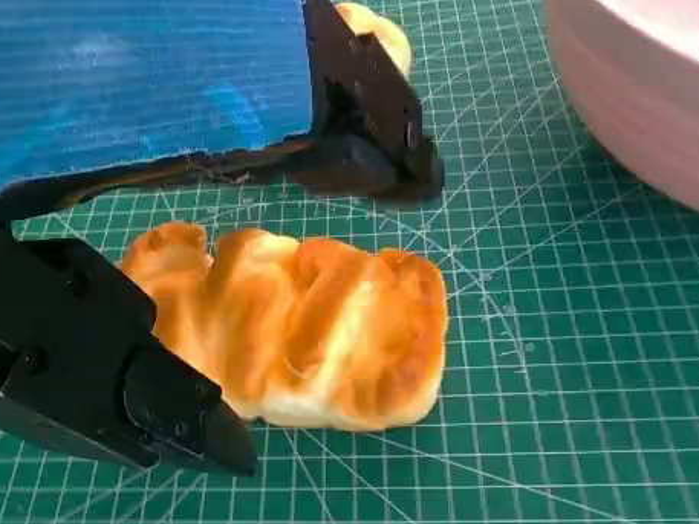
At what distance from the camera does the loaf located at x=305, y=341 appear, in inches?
7 in
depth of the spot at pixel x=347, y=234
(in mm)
242 mm
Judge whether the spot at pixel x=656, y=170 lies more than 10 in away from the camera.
Nope
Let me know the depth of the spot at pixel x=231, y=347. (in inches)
7 in
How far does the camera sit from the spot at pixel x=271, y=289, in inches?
7 in
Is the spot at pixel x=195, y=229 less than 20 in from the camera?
Yep
